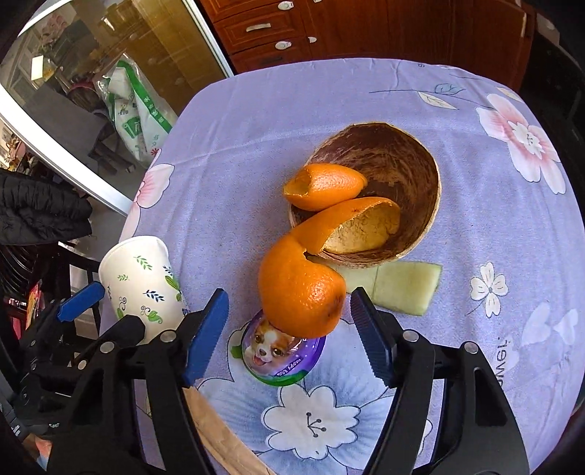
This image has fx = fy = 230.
Prompt: In three-dimensional space, how far apart are the point at 200,152 and the point at 230,158?
A. 5.1 cm
B. 3.6 cm
Response: A. 5.1 cm

Prompt: Camera distance of the point at 201,194?
A. 21.2 cm
B. 13.1 cm
Response: A. 21.2 cm

Prompt: What's the range from the camera to the point at 200,152?
A. 12.5 cm
B. 46.5 cm
C. 24.1 cm
Response: C. 24.1 cm

